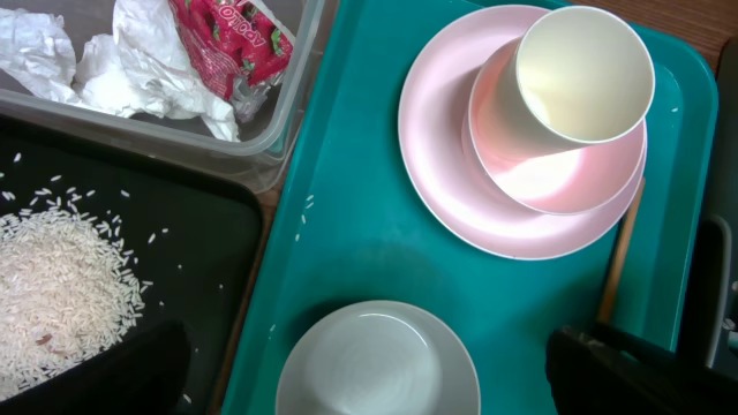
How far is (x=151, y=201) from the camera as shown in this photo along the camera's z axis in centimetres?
25.8

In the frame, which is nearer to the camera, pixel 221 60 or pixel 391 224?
pixel 221 60

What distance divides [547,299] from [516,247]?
0.166 feet

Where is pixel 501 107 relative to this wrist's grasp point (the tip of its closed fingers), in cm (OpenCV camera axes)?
(7.5, -9.0, 11.7)

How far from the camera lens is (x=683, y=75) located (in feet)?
0.981

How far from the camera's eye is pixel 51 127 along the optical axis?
9.55 inches

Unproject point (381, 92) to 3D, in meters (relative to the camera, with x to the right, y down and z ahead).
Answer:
(0.008, -0.086, 0.280)

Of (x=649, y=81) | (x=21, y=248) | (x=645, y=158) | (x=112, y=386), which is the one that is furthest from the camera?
(x=645, y=158)

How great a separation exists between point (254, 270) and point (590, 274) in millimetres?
250

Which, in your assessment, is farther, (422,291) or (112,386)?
(422,291)

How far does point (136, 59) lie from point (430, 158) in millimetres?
195

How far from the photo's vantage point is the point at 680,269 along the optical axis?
279 millimetres

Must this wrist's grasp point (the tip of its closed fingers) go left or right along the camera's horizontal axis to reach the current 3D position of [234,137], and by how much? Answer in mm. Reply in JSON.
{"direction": "left", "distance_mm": 79}

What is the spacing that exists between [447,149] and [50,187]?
275 millimetres

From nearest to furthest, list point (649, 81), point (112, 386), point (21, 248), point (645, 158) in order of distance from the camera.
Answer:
point (112, 386) < point (649, 81) < point (21, 248) < point (645, 158)

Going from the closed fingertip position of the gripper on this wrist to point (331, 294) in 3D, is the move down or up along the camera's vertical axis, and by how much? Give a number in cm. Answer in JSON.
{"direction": "down", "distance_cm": 2.8}

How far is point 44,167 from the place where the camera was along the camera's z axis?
253 millimetres

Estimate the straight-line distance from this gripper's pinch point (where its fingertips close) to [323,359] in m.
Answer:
0.178

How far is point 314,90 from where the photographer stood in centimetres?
26.2

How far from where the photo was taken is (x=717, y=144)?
0.291m

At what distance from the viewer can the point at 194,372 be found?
0.829 feet

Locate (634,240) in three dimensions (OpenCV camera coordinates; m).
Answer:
(0.206, 0.025, 0.289)

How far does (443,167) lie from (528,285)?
0.360 ft

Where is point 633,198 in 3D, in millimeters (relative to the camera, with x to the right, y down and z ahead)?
(205, -7, 290)

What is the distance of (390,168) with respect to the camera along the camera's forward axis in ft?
0.907

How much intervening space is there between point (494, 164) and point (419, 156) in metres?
0.058

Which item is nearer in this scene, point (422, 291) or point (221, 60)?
point (221, 60)
